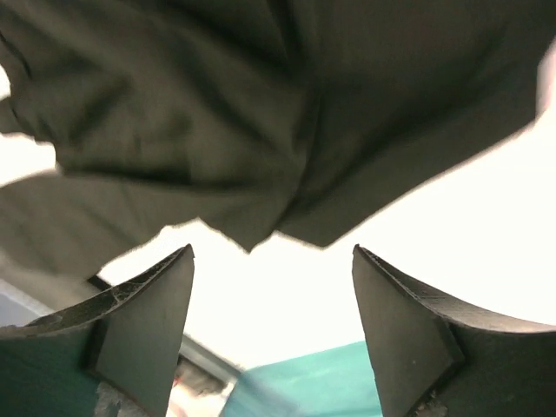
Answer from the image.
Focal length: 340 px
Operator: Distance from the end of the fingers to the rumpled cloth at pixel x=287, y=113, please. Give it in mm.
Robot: 81 mm
